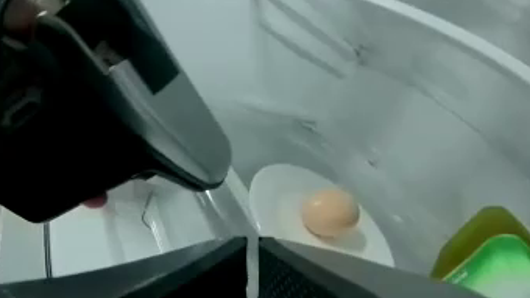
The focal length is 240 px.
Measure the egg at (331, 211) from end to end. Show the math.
Physical size ≈ 5.0 cm
Edges: (304, 225), (355, 200)
Size in the image = √((355 − 304)² + (225 − 200)²) = 57 px
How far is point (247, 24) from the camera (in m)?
0.26
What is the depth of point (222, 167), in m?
0.12
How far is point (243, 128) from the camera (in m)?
0.35
